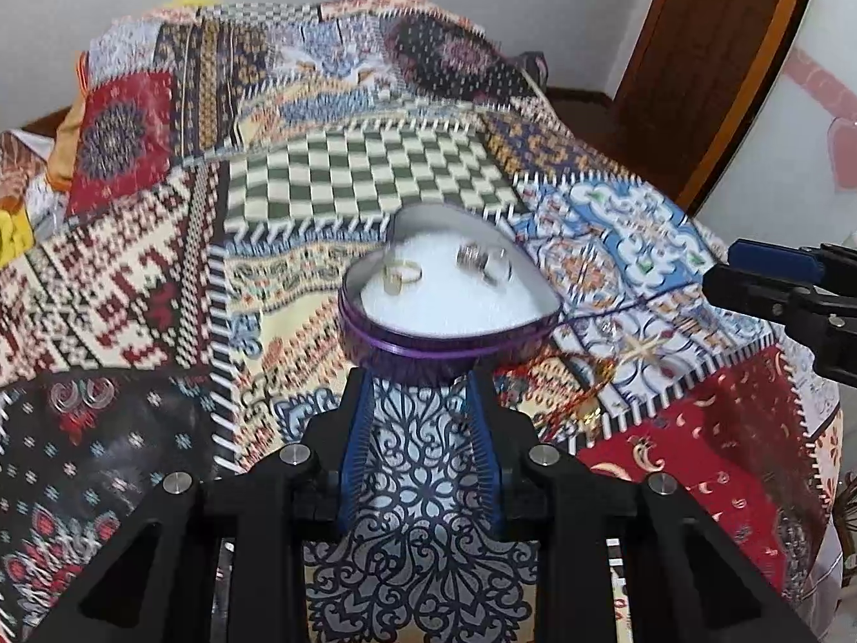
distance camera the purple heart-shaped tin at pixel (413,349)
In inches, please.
Approximately 6.1 inches.
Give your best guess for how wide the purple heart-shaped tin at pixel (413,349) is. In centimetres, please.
Roughly 8.1 centimetres.
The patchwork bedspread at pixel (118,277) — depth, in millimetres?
Roughly 185 millimetres.
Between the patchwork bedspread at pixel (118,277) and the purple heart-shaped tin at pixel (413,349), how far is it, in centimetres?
18.3 centimetres
